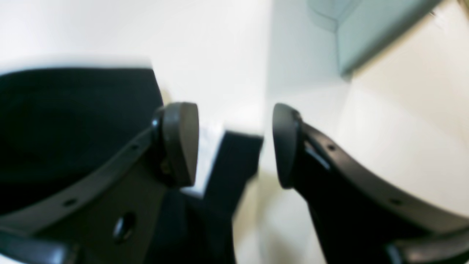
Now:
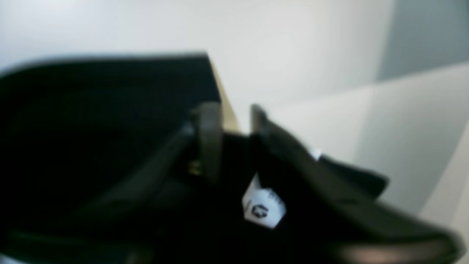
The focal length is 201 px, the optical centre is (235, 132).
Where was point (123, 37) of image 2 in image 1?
[93, 61]
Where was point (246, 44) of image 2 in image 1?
[178, 67]
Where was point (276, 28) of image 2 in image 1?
[198, 60]
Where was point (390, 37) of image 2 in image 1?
[272, 67]
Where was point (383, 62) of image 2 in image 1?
[271, 79]
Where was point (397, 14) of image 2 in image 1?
[274, 55]
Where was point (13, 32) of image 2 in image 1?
[12, 55]
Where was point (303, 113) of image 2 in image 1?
[221, 107]
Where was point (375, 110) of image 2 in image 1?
[272, 107]
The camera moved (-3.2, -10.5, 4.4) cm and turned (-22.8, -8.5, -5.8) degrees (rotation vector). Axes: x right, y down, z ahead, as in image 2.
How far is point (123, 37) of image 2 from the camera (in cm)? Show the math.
Same point in image 1: (93, 61)
Lens distortion: small
With the camera's turn undone = (93, 61) rotated by (22.8, 8.5, 5.8) degrees = (116, -53)
Shift in y = -53 - 37 = -90 px
Pixels from centre = -53 - 132 = -185 px
Depth = (focal length × move down - pixels from centre × move ahead) / shift = (201 × (-10.5) - (-185) × 4.4) / (-90) = (-2110.5 - (-814)) / (-90) = -1296.5 / (-90) = 14.4 cm
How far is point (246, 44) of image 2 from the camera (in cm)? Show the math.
Same point in image 1: (178, 67)
Lens distortion: small
With the camera's turn undone = (178, 67) rotated by (22.8, 8.5, 5.8) degrees = (212, -42)
Shift in y = -42 - 44 = -86 px
Pixels from centre = -42 - 132 = -174 px
Depth = (focal length × move down - pixels from centre × move ahead) / shift = (201 × (-10.5) - (-174) × 4.4) / (-86) = (-2110.5 - (-765.6)) / (-86) = -1344.9 / (-86) = 15.6 cm
